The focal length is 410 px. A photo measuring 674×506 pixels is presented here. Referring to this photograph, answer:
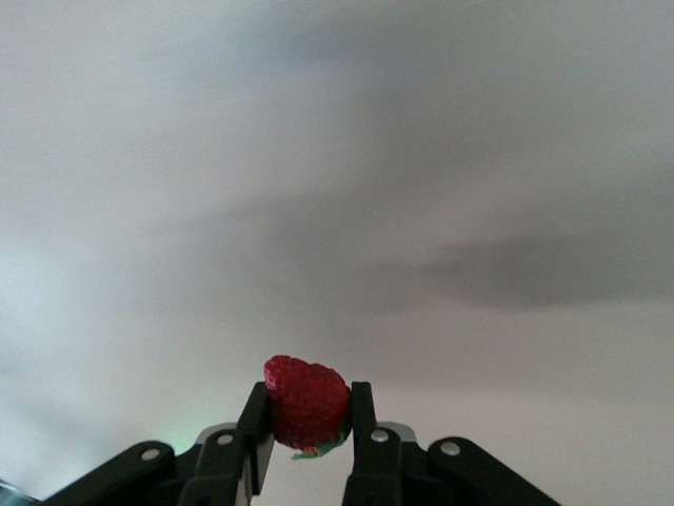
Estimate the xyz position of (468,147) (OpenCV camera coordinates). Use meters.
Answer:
(0.050, -0.042, 0.157)

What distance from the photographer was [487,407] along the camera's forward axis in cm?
23.9

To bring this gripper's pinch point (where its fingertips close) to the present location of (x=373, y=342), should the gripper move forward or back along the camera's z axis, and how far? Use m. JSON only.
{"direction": "forward", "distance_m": 0.079}

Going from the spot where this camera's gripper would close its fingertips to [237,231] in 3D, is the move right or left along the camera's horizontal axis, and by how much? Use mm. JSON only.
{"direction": "left", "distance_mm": 47}

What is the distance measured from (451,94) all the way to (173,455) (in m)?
0.148

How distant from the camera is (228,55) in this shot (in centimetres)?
17.1

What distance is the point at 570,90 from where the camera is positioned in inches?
5.29

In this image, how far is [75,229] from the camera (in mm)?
288

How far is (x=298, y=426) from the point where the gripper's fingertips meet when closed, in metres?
0.025

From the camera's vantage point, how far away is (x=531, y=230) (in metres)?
0.167

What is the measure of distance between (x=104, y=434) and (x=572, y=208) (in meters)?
0.593

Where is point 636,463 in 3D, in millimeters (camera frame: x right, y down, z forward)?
(163, 114, 221)

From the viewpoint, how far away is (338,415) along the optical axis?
14.1 centimetres

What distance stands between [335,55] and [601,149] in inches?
4.02

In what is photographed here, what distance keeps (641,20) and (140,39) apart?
7.48 inches

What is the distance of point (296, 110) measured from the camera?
17.4 centimetres

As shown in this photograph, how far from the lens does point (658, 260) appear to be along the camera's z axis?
15.6 centimetres

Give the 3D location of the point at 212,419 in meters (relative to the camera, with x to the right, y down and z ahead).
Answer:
(-0.121, 0.156, 0.385)

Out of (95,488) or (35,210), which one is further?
(35,210)

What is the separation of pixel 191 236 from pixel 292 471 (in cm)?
26.7

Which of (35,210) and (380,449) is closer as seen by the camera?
(380,449)

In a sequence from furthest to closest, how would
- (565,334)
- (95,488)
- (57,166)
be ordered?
(57,166) > (565,334) > (95,488)

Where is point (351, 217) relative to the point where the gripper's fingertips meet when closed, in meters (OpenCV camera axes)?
(0.016, -0.078, 0.033)

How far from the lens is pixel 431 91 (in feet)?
0.493

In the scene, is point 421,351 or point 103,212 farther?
point 103,212

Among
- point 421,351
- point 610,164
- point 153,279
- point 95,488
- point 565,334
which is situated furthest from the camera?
point 153,279

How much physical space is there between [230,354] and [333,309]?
115mm
